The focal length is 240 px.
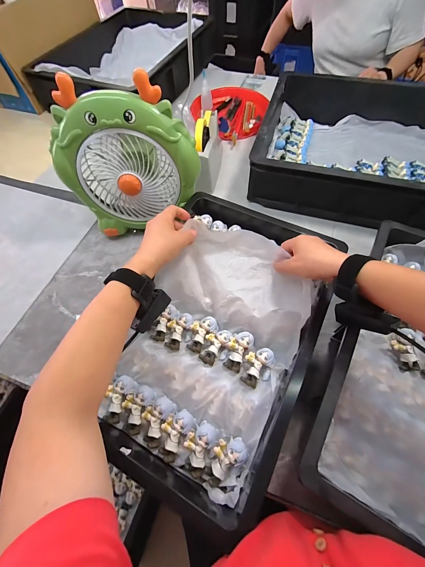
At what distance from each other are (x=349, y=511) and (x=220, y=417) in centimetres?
16.7

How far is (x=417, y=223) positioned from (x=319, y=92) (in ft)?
1.47

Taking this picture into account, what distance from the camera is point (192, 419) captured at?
0.34 meters

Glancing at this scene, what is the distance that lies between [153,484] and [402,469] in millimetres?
315

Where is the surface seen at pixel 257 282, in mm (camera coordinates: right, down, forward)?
(77, -2, 414)

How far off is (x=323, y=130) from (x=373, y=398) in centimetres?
70.8

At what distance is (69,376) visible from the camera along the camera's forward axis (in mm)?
236

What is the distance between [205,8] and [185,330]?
2386 millimetres

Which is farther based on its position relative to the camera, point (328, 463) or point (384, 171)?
point (384, 171)

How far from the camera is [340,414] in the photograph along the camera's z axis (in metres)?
0.35

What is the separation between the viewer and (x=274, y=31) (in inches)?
41.76

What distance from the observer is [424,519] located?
0.934ft

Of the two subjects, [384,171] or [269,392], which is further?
[384,171]

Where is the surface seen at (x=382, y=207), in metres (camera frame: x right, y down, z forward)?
(0.339, -0.151, 0.484)

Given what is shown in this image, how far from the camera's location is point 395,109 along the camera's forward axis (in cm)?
61.9

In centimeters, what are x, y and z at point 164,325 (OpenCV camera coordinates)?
(-8.0, 7.0, 40.4)

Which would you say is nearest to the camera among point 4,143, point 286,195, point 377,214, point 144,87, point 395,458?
point 395,458

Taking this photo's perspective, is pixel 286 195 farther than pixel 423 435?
Yes

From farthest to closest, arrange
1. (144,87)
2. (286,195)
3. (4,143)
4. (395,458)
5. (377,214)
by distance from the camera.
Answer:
1. (4,143)
2. (286,195)
3. (377,214)
4. (144,87)
5. (395,458)

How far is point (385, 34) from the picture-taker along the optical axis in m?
0.79

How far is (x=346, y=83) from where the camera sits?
62.2cm

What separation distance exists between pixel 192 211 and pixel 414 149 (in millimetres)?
611

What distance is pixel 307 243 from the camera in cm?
34.6
